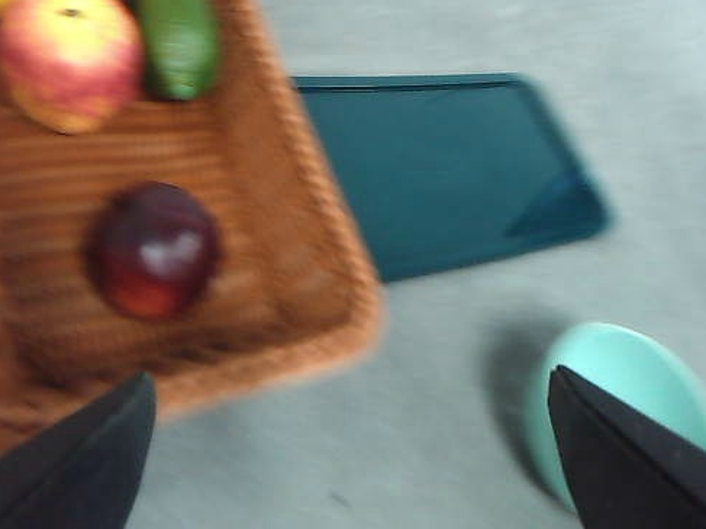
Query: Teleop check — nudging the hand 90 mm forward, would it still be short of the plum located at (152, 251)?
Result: Yes
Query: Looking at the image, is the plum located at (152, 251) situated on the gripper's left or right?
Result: Left for the plum located at (152, 251).
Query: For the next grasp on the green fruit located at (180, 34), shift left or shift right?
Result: Left, that's it.
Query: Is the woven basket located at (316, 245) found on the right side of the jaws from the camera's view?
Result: No
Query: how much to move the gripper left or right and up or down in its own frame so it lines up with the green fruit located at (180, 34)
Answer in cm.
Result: Move 9.9 cm left and 4.5 cm up.
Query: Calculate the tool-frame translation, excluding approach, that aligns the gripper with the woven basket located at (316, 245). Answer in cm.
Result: You'd move 2.1 cm left and 6.0 cm down.
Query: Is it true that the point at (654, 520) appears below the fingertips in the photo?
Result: Yes.
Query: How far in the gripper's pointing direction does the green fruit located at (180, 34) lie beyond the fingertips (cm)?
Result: 28.0 cm.
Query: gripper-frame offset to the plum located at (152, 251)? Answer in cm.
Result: Move 9.0 cm left, 4.0 cm down and 16.4 cm forward.
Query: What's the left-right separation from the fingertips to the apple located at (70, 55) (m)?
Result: Approximately 0.138 m left.
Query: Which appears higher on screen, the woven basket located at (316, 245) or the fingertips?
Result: The woven basket located at (316, 245) is higher in the camera image.
